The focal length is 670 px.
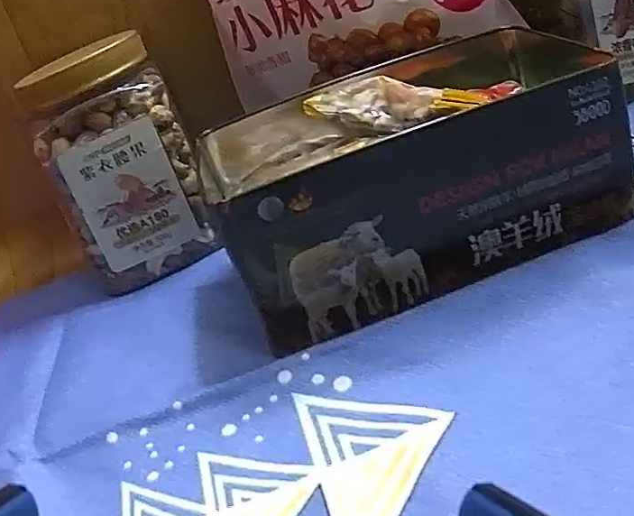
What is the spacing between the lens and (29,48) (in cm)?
44.9

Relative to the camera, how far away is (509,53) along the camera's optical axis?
398mm

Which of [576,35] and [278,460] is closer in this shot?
[278,460]

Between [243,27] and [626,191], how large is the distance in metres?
0.26

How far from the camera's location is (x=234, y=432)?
27.5 centimetres

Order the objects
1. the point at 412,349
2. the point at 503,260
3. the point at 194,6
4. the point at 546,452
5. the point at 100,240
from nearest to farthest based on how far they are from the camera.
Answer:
1. the point at 546,452
2. the point at 412,349
3. the point at 503,260
4. the point at 100,240
5. the point at 194,6

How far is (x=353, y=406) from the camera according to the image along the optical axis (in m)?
0.27

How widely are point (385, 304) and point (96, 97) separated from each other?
221 millimetres

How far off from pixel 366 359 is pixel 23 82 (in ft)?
0.94

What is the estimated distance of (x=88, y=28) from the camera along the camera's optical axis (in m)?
0.45

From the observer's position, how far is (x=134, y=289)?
1.453ft

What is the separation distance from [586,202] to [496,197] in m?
0.05

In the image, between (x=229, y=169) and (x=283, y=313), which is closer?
(x=283, y=313)

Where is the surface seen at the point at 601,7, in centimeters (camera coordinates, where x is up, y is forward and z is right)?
(17.6, 41.4, 19.8)

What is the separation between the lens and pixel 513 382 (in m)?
0.25

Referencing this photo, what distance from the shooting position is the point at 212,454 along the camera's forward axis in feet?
0.88

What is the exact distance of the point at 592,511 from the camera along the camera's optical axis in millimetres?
193

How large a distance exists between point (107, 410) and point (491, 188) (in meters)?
0.21

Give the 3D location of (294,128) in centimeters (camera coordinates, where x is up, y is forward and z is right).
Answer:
(7.6, 39.0, -1.2)

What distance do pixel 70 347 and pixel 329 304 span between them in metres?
0.18

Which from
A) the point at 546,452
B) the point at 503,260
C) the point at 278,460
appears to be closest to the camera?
the point at 546,452

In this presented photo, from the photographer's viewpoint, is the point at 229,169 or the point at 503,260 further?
the point at 229,169

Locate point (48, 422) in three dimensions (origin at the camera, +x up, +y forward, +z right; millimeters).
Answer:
(-83, 317, -137)
